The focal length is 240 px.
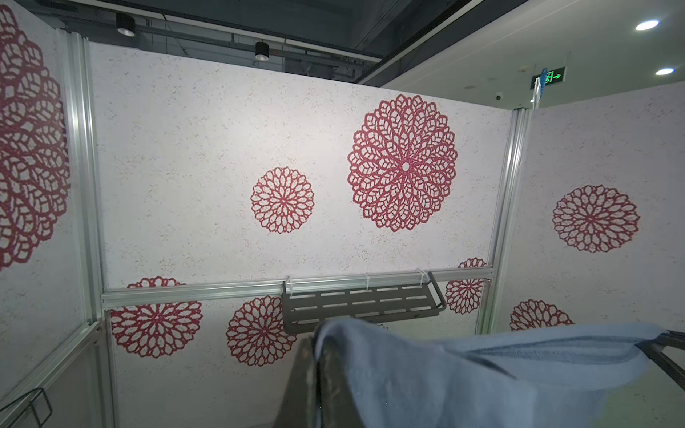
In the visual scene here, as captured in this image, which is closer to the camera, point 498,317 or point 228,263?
point 228,263

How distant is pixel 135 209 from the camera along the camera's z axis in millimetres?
515

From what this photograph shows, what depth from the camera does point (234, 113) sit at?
0.554 metres

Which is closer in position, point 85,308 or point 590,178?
point 85,308

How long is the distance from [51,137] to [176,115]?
0.211 metres

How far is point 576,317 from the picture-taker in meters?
0.744

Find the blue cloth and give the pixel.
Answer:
(464, 373)

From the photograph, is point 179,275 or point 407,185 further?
point 407,185

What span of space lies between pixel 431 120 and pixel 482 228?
420mm

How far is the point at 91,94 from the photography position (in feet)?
1.466

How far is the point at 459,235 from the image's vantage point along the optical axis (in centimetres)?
88.4

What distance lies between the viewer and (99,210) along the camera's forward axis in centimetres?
48.6

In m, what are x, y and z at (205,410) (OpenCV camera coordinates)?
(-0.385, 0.516, 0.654)

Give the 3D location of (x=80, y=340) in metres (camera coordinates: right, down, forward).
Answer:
(-0.528, 0.239, 0.446)

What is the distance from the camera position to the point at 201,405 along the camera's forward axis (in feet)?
2.125

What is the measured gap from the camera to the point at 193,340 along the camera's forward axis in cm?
61.3

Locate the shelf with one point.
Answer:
(361, 302)

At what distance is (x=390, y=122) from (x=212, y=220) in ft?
1.771

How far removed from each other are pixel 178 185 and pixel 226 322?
35.8 cm
